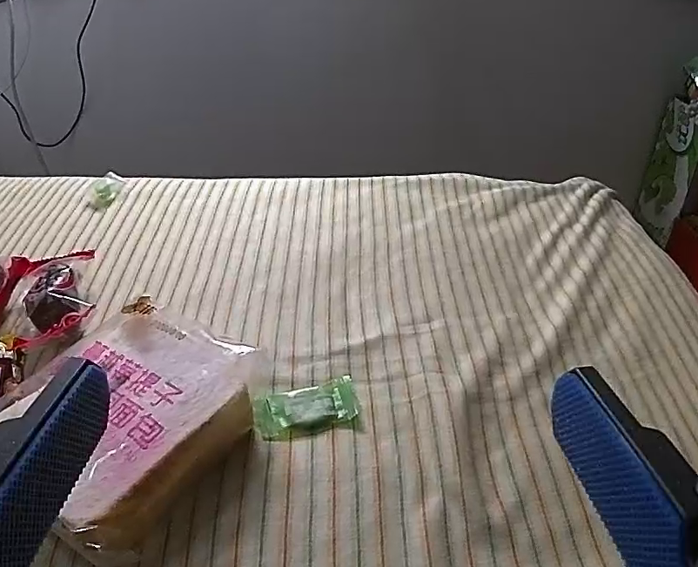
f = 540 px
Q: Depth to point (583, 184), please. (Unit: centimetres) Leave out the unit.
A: 42
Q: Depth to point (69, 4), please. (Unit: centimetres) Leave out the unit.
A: 59
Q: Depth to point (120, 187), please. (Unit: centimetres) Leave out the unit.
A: 40
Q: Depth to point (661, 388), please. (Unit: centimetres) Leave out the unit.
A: 26
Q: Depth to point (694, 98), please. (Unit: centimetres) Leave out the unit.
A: 70
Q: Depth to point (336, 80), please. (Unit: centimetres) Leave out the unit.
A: 70
